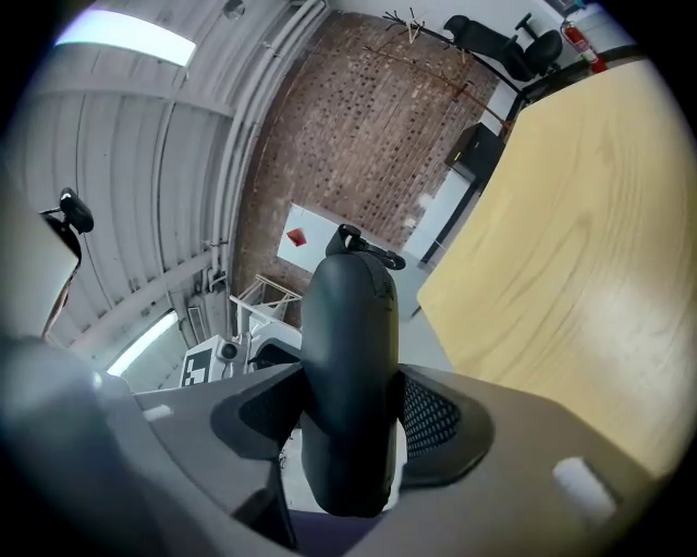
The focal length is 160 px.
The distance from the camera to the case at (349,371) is 7 centimetres.
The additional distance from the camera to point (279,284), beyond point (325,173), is 78 centimetres.
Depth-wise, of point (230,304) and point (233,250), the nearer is point (233,250).
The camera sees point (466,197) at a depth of 146 centimetres.
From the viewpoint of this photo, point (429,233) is 173 centimetres away.
